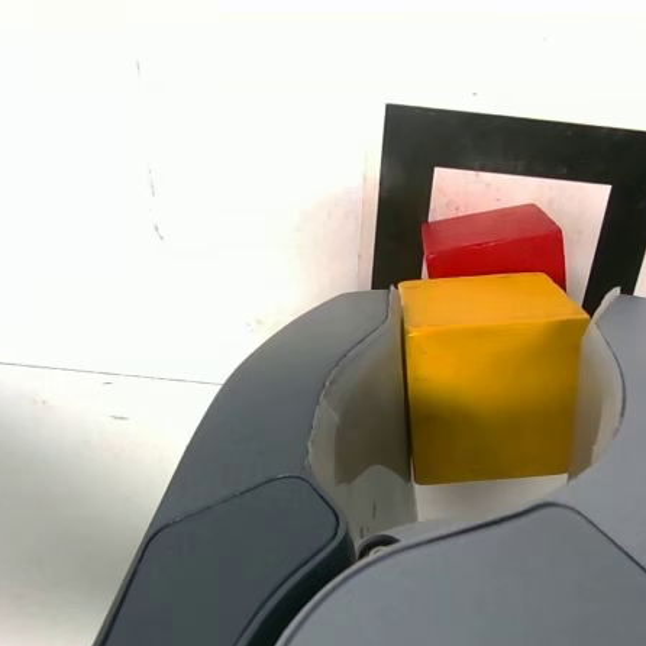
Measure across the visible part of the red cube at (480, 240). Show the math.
Real size ≈ 4.5 cm
Edges: (423, 235), (563, 249)
Size in the image = √((563 − 423)² + (249 − 235)²) = 141 px
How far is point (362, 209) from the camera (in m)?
0.196
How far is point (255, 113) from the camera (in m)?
0.183
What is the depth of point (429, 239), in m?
0.178
